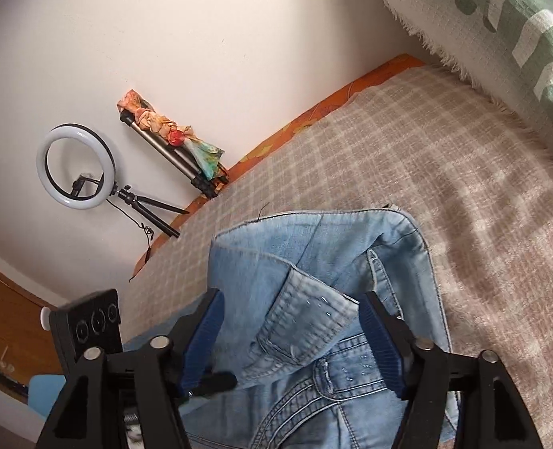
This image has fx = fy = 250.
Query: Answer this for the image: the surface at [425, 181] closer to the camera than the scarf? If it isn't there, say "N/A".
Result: Yes
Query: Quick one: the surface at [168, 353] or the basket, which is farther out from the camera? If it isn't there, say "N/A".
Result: N/A
